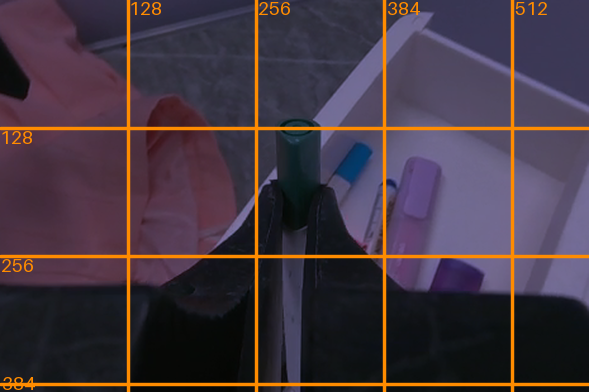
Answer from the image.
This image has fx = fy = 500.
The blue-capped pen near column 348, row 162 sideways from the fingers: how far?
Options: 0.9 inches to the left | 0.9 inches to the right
0.9 inches to the right
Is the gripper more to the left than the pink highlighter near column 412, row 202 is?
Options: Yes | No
Yes
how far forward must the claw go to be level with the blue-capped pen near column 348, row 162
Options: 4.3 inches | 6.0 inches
4.3 inches
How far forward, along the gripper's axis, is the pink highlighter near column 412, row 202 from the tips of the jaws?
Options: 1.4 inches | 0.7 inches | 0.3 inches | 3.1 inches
3.1 inches
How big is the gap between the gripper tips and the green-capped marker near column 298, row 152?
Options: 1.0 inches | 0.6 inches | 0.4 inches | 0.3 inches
1.0 inches
